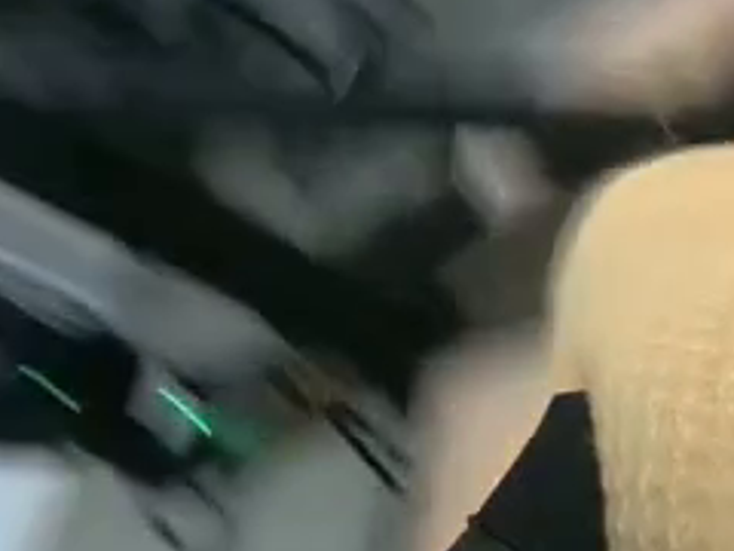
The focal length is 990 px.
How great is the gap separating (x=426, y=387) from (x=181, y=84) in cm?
18.0

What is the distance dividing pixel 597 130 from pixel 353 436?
231 millimetres

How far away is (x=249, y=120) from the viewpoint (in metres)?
0.364

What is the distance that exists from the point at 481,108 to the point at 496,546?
280 mm

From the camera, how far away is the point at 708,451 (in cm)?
6.6

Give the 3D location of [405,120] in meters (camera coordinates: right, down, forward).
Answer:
(0.014, -0.053, 0.347)

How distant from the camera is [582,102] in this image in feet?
1.084

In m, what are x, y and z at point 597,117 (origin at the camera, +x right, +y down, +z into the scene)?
(0.079, -0.054, 0.330)

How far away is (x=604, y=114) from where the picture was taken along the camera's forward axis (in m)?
0.329

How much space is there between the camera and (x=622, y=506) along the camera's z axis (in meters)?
0.070

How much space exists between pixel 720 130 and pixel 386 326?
20.4 centimetres

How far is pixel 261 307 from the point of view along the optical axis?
0.464m

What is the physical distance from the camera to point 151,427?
65.0cm

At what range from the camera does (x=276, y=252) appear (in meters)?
0.451

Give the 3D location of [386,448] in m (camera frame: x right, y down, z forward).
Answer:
(0.011, 0.081, 0.469)

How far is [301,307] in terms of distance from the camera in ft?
1.529

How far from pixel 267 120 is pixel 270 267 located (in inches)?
4.17
